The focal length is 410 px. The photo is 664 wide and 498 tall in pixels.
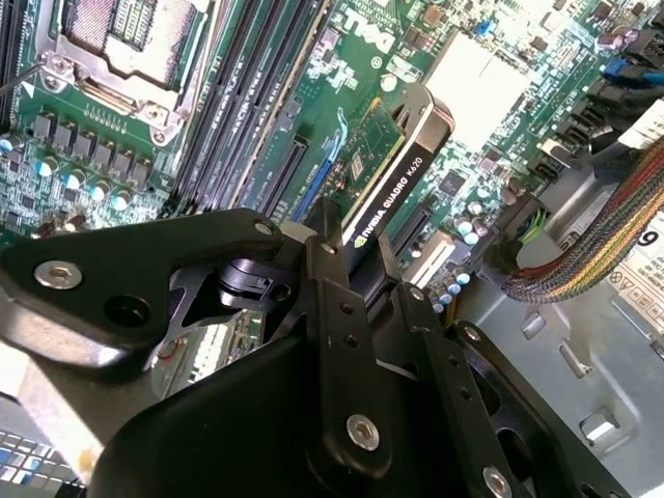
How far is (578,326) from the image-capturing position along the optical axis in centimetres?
18.8

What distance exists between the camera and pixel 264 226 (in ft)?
0.367

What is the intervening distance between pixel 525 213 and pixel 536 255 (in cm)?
2.8

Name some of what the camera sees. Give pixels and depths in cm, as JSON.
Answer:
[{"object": "gpu", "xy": [389, 171], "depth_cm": 13.0}]

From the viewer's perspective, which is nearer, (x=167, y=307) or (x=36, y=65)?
(x=167, y=307)

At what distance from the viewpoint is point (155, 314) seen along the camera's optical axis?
0.068 metres

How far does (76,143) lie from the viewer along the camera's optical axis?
214 millimetres

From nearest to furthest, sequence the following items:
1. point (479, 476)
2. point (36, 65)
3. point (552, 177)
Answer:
point (479, 476) → point (36, 65) → point (552, 177)

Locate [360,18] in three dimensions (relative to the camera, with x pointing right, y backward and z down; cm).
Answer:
(1.4, -19.2, -10.9)

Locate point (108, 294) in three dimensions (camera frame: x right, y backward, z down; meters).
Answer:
(-0.036, -0.066, 0.007)

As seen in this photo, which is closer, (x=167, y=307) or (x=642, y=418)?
(x=167, y=307)

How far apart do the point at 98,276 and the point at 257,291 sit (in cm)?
4.5

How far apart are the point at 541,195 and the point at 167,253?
0.702 ft

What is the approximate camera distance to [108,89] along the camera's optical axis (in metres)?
0.203

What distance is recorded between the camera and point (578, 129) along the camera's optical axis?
0.697 feet

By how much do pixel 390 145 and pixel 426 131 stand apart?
12mm

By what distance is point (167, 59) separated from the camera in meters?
0.198

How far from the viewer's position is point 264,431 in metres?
0.064
